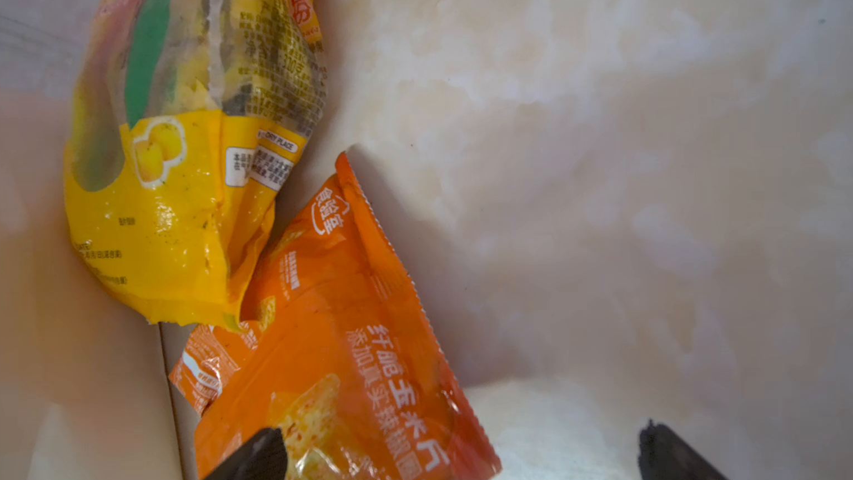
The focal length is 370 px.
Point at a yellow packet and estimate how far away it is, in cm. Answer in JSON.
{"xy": [201, 83], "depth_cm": 13.7}
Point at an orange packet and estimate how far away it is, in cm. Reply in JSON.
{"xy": [335, 369], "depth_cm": 11.5}
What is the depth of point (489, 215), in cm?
14.1
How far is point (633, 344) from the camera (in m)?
0.118
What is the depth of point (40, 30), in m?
0.351
